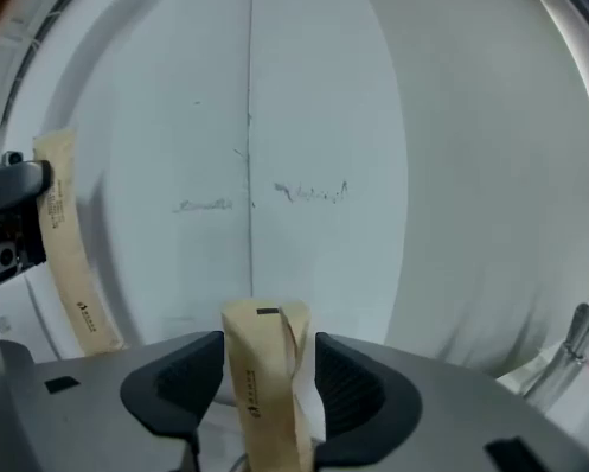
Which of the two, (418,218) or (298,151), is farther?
(418,218)

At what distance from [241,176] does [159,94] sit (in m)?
0.12

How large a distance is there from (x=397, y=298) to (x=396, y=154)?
0.405 ft

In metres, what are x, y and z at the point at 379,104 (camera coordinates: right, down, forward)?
(0.062, -0.090, 0.107)

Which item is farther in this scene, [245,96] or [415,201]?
[415,201]

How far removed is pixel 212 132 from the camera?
0.365 feet

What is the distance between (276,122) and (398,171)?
9.0 centimetres

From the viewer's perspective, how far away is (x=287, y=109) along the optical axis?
0.11 m

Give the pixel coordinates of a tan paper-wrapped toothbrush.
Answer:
(268, 414)

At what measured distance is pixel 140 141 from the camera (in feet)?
0.38

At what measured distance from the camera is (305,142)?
0.11 meters

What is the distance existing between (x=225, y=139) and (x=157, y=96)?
0.300ft

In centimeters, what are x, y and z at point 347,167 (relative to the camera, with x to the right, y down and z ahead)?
(3.7, -4.6, 11.8)

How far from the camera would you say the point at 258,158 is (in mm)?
114

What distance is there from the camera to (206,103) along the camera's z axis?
0.355ft

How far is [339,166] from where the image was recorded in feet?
0.39

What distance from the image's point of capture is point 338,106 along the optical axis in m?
0.11
